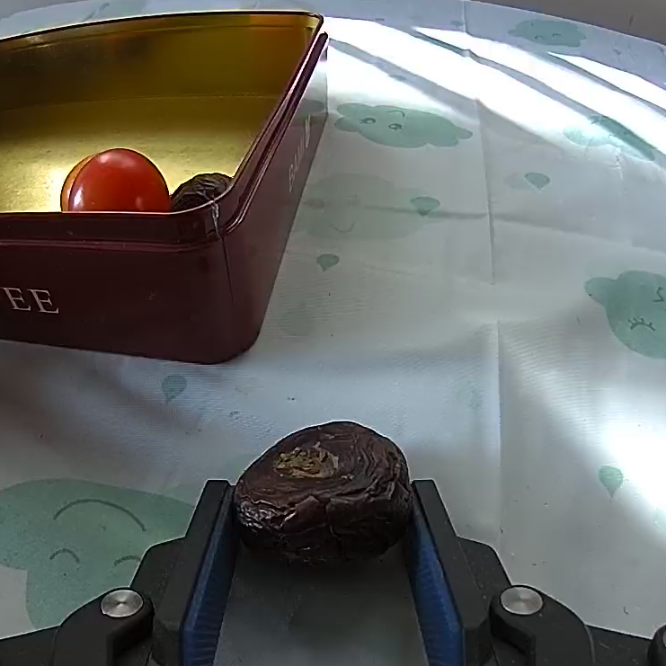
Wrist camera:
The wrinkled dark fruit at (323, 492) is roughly 0.036 meters across.
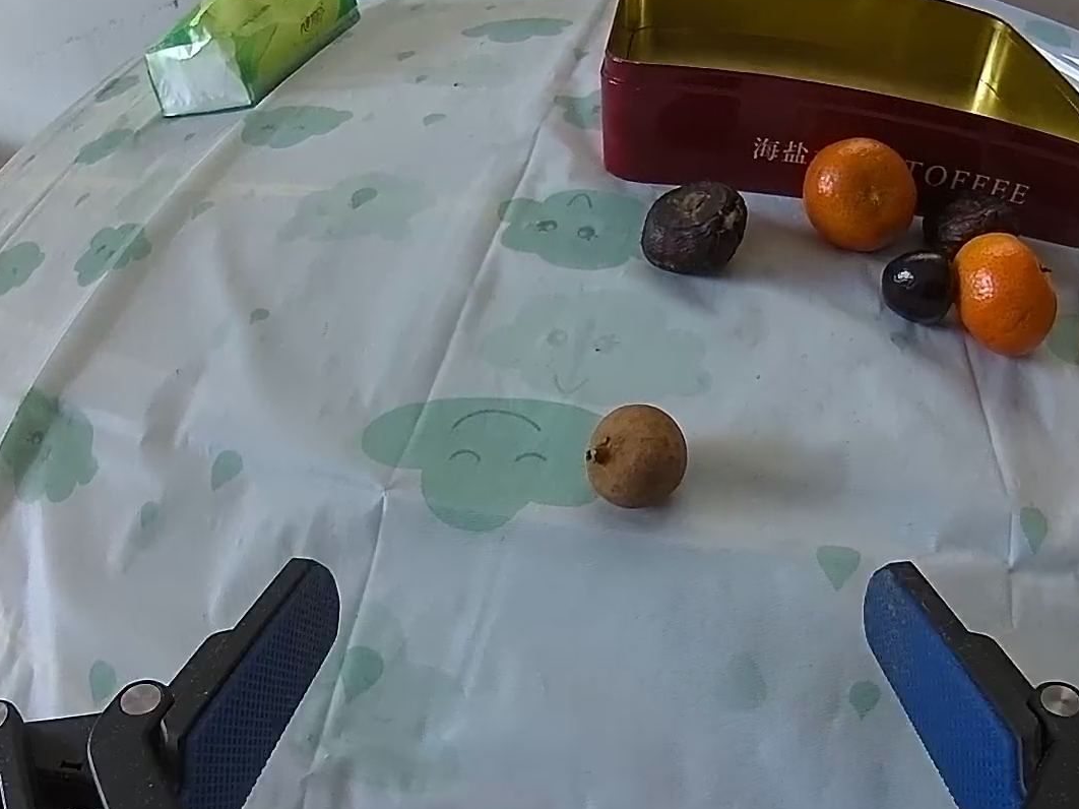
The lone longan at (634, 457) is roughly 0.024 meters across.
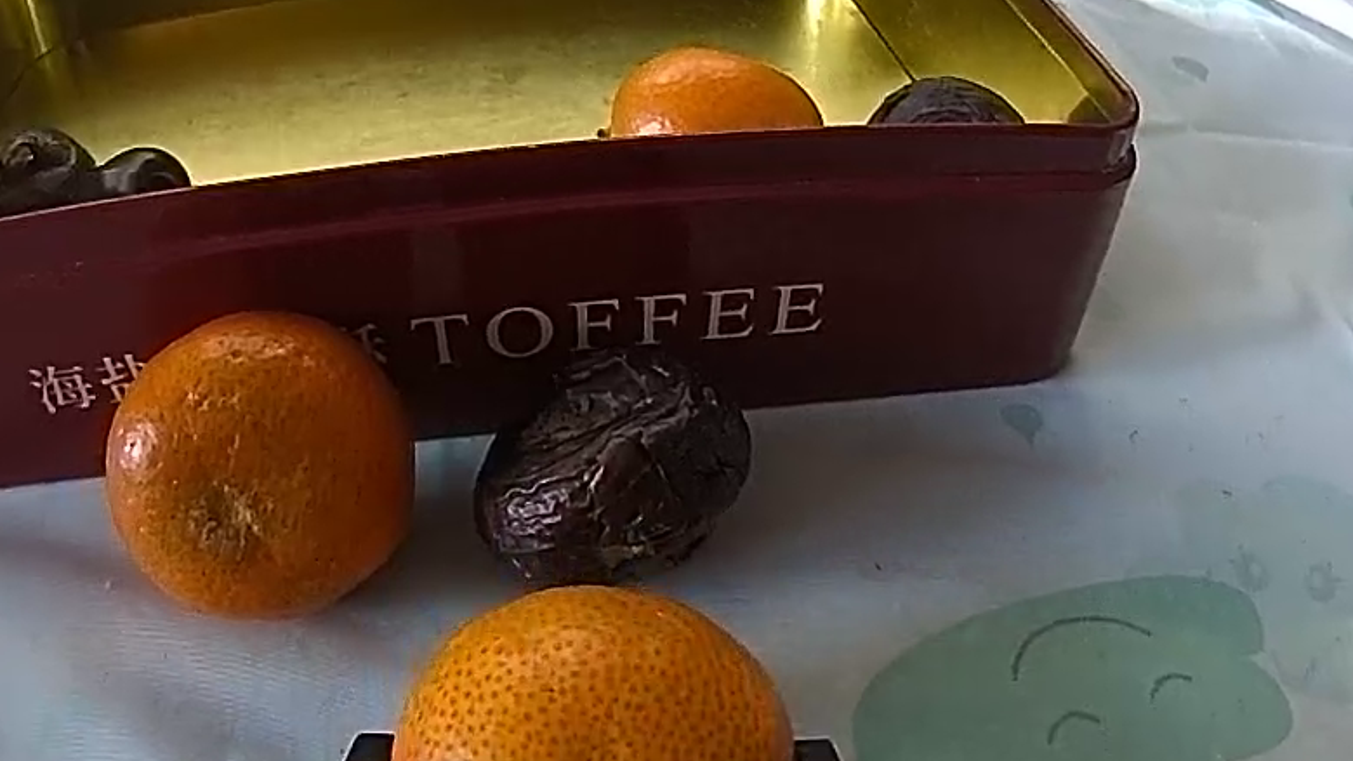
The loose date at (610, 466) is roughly 0.035 meters across.
